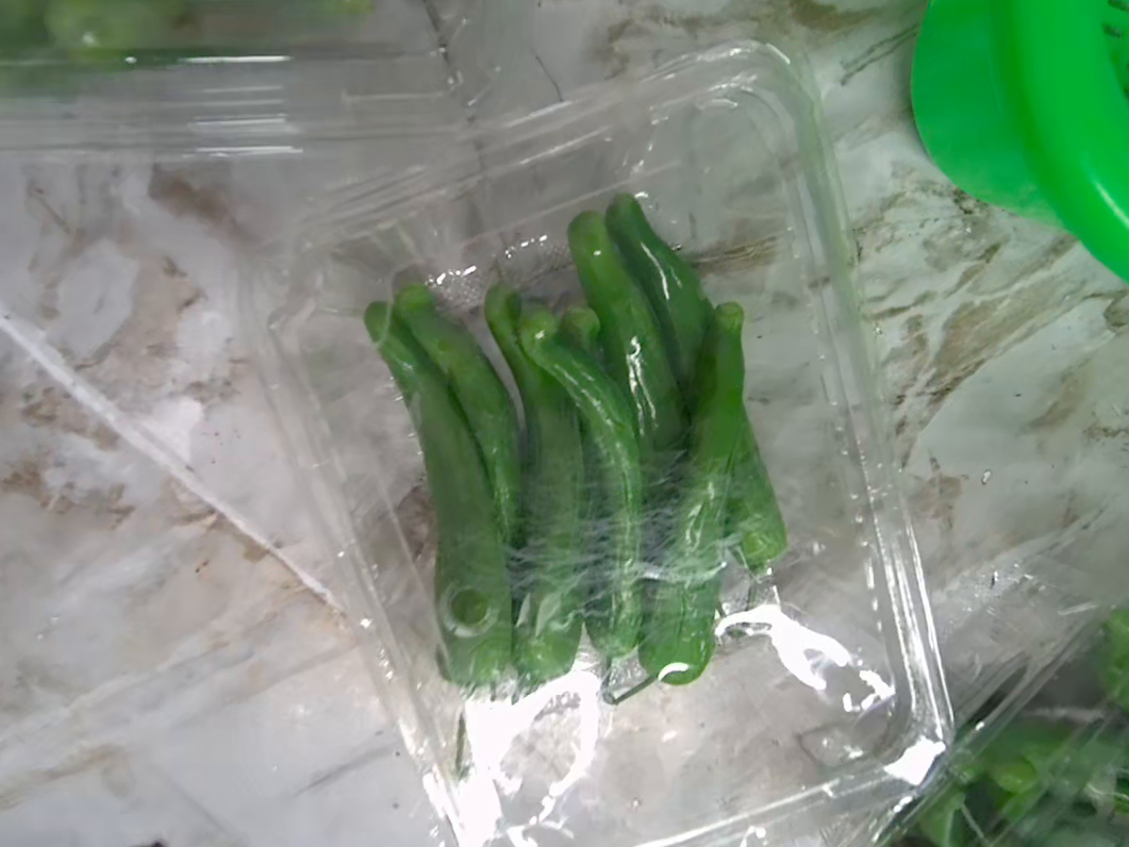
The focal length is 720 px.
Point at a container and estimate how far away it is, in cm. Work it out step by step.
Position in the image: (591, 796)
Opposite edges: (344, 582), (880, 398)
Apparent span = √((880 - 344)² + (582 - 398)²) = 567 px
True span ≈ 17.8 cm
Depth = focal length × true span / apparent span = 720 × 17.8 / 567 = 22.6 cm
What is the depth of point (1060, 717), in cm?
23.3
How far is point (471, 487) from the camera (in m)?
0.188
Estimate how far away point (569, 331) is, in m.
0.186
